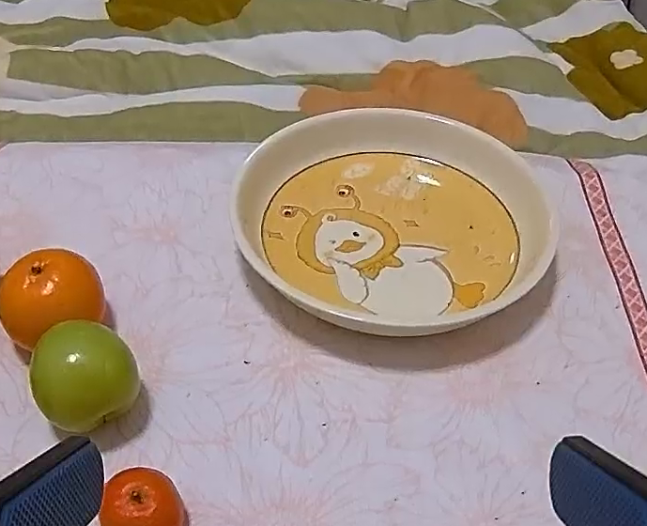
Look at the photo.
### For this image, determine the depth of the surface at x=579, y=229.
Roughly 18.0 in from the viewpoint.

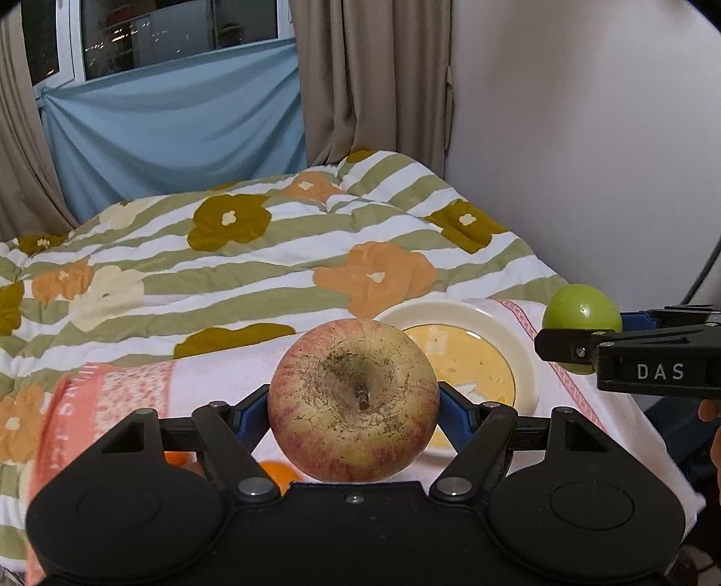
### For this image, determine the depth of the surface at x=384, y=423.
Roughly 4.4 in from the viewpoint.

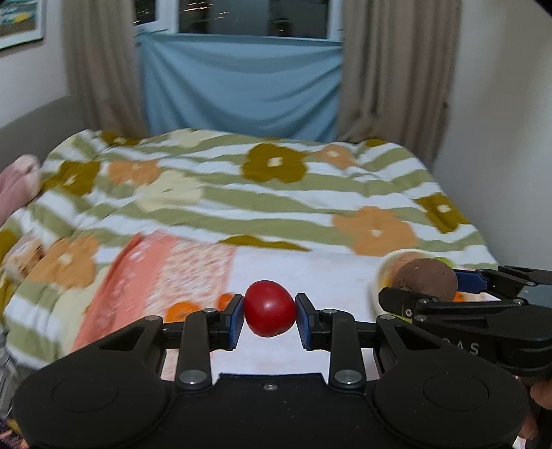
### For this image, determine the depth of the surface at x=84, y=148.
Roughly 38.0 in from the viewpoint.

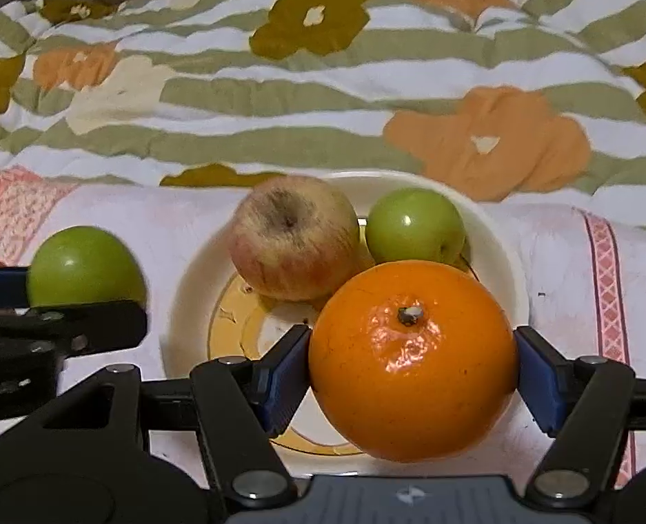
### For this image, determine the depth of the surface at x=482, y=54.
Roughly 29.0 in from the viewpoint.

